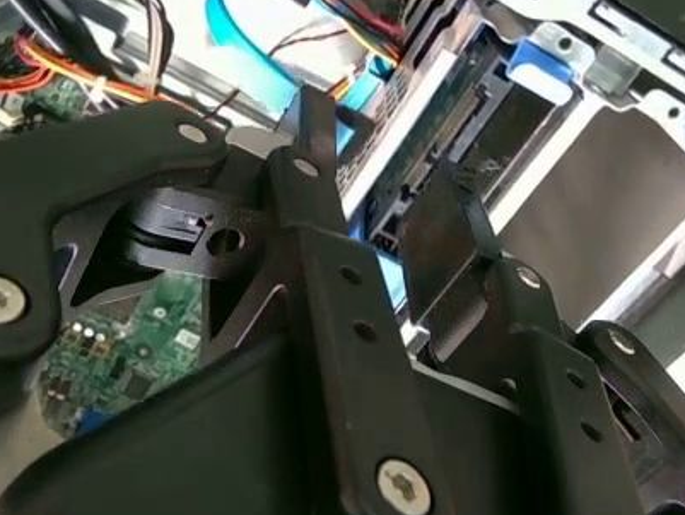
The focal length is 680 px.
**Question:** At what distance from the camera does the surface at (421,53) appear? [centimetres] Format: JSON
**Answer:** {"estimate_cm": 22.0}

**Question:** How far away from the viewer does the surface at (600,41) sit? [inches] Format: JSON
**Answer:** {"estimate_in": 6.7}

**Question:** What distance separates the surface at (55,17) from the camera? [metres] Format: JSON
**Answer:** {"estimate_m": 0.225}

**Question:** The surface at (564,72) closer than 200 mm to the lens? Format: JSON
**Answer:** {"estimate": true}

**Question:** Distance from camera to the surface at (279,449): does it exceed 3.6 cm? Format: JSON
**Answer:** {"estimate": true}

